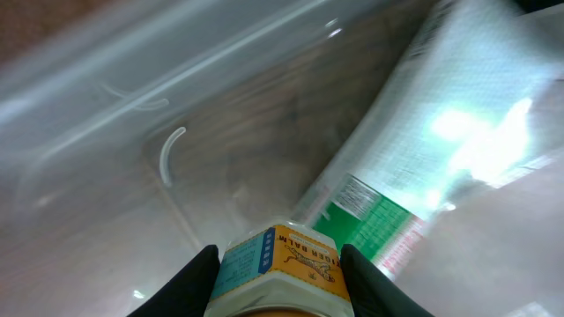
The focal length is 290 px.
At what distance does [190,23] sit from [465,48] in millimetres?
118

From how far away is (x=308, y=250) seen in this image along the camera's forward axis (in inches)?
3.29

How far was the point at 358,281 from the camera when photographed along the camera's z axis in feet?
0.241

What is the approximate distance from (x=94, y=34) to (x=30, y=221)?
0.103 m

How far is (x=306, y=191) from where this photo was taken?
0.506 ft

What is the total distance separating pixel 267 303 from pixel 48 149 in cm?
14.1

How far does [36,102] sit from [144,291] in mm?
113

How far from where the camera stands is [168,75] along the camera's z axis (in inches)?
5.41

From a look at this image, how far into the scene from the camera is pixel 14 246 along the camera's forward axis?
5.95 inches

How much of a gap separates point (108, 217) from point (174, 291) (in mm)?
111

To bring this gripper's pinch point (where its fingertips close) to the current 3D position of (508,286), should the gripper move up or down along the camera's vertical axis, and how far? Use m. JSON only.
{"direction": "down", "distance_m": 0.046}

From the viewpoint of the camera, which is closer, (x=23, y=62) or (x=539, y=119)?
(x=23, y=62)

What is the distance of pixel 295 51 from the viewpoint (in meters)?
0.138

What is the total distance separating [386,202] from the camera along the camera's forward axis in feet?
0.391

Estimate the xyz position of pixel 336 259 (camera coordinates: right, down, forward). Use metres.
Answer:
(0.016, 0.031, 0.088)

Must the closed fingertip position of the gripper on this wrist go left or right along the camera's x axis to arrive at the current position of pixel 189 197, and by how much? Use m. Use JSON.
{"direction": "left", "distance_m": 0.049}

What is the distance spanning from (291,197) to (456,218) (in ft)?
0.318

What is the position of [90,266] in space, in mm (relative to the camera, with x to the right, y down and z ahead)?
(-107, 59, 156)

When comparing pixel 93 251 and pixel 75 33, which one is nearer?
pixel 75 33

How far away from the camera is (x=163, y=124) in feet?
0.466

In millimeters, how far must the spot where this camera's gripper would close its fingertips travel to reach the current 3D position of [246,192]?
62

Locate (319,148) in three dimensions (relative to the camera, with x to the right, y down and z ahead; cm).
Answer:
(1.9, -0.6, 15.0)

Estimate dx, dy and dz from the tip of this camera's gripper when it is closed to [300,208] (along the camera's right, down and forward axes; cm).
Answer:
(1.0, -0.8, 5.5)

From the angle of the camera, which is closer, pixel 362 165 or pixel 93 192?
pixel 362 165

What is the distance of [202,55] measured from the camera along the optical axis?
0.448 feet
